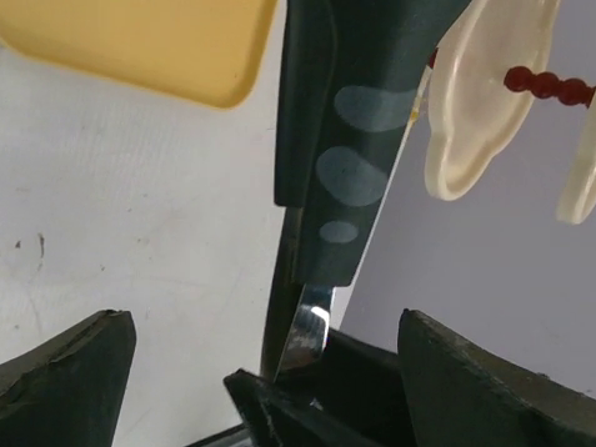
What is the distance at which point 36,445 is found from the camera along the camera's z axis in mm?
86

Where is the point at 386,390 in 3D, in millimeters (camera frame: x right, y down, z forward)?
(40, 75, 243)

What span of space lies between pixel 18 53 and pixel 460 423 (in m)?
0.292

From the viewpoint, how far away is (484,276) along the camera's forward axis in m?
0.734

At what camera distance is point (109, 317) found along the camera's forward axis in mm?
131

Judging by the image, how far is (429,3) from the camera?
0.423ft

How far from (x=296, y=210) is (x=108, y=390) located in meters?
0.078

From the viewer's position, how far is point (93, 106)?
13.63 inches

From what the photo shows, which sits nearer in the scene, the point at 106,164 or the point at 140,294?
the point at 106,164

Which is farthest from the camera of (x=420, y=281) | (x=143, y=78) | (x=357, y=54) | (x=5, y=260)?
(x=420, y=281)

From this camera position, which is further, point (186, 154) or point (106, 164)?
point (186, 154)

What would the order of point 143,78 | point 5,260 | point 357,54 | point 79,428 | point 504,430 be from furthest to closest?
point 143,78
point 5,260
point 357,54
point 79,428
point 504,430

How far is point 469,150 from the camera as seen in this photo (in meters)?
0.533

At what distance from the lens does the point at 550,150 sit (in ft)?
2.237

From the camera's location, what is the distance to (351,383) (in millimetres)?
249

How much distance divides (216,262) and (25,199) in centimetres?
20.3

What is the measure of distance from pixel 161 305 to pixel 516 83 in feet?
1.206

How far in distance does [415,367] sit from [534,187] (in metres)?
0.628

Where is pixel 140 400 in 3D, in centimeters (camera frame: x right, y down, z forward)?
(-14.5, 16.2, 48.1)

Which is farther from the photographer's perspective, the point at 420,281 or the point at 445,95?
the point at 420,281

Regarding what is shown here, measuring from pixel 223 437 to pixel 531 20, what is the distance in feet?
1.790

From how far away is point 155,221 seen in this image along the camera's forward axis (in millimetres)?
423

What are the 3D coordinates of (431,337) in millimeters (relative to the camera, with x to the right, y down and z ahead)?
(29, 25, 118)
